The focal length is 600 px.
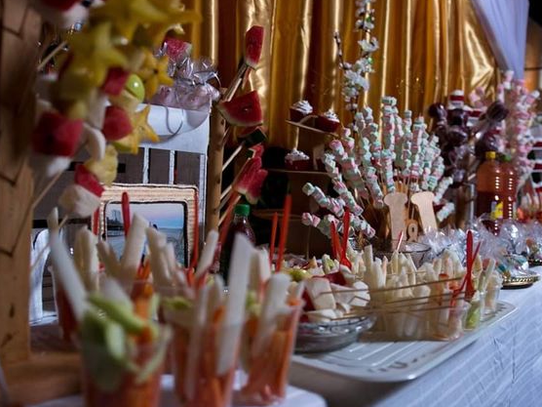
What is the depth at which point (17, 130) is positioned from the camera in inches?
23.9

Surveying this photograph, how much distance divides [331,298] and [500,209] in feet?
5.43

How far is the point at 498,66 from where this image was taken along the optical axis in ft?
9.68

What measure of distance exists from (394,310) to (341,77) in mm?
1589

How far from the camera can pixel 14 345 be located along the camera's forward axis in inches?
24.5

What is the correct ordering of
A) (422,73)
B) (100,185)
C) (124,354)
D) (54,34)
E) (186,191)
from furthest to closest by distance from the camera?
(422,73)
(186,191)
(54,34)
(100,185)
(124,354)

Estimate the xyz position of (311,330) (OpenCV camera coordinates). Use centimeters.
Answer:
(5, 16, 74)

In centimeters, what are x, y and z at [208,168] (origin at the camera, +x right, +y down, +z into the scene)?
(-12, -7, 118)

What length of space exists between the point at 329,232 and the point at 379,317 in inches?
21.7

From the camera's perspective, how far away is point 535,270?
1.54 metres

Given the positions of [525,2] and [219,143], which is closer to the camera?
[219,143]

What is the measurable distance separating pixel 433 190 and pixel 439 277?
90 centimetres

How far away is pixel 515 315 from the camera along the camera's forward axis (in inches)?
44.1

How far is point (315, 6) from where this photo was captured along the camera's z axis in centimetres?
236

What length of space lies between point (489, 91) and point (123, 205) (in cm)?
256

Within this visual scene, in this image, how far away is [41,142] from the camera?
0.57 m

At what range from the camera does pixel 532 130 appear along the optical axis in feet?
9.82

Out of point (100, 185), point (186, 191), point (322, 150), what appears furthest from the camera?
point (322, 150)

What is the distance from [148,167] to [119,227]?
220 mm

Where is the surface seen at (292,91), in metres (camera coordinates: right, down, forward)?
(0.08, -0.41, 2.22)

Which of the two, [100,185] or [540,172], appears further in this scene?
[540,172]

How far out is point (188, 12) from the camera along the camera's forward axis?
0.58 metres

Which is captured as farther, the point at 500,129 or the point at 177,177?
the point at 500,129
